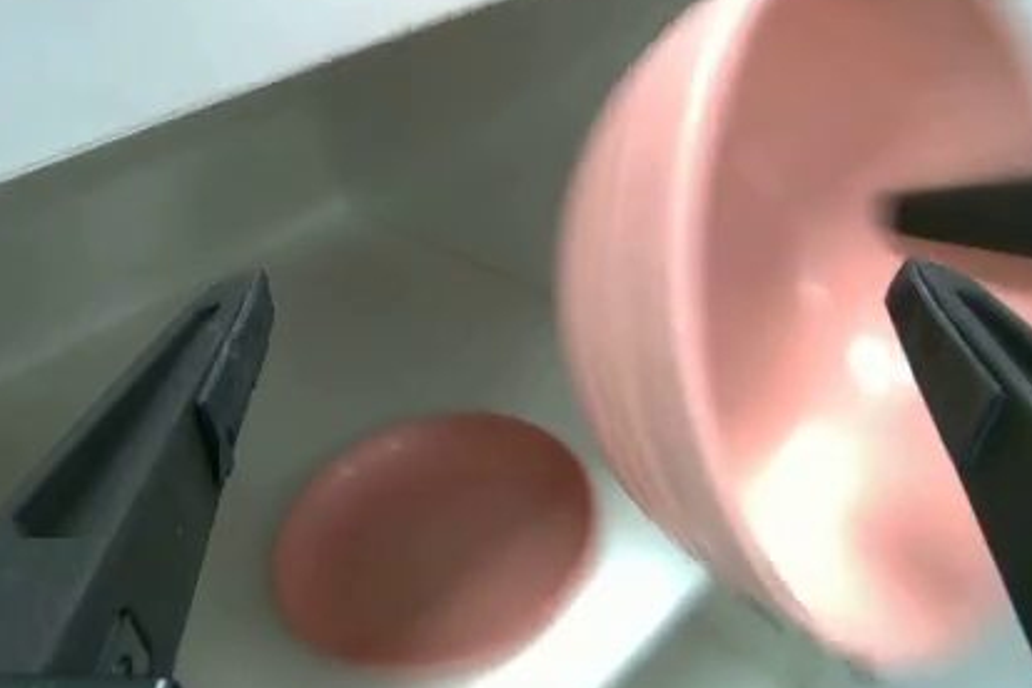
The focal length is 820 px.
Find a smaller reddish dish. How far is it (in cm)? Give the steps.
Position in the image: (430, 534)
Opposite edges: (272, 545), (597, 545)
Apparent size = 597 - 272 = 325 px
Physical size: about 17.2 cm
Depth = focal length * physical size / apparent size = 820 * 17.2 / 325 = 43.4 cm
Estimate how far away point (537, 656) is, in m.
0.384
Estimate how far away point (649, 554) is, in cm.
42.7
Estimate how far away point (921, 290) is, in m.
0.121
